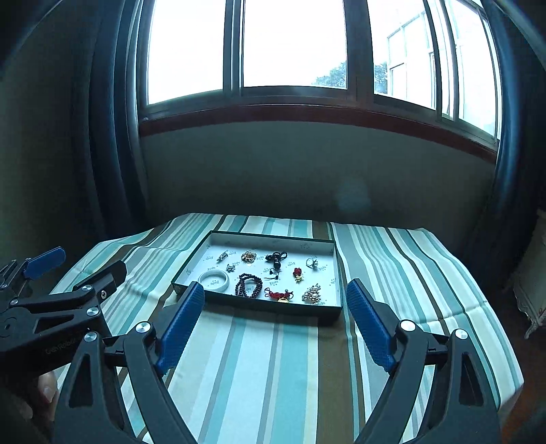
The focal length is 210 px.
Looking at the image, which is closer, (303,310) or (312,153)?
(303,310)

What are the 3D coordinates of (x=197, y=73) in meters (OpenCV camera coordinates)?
(-0.383, -0.765, 0.764)

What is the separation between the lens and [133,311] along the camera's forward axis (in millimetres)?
333

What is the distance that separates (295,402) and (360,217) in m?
0.853

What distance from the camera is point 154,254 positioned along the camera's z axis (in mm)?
502

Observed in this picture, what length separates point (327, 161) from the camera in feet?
2.676

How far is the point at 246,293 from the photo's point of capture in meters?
0.402

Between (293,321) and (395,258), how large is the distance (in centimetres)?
34.7

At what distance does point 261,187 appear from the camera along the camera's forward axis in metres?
0.908

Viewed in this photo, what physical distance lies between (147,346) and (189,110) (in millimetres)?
977

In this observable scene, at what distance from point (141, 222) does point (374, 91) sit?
4.439 ft

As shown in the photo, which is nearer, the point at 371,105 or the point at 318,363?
the point at 318,363

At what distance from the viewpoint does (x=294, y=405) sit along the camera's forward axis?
20.8cm

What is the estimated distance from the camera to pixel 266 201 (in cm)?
94.0

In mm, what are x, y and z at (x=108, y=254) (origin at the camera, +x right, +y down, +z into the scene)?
(-511, 79, 485)

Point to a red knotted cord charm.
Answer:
(279, 294)

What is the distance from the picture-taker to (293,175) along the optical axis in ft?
2.834

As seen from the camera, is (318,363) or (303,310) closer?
(318,363)
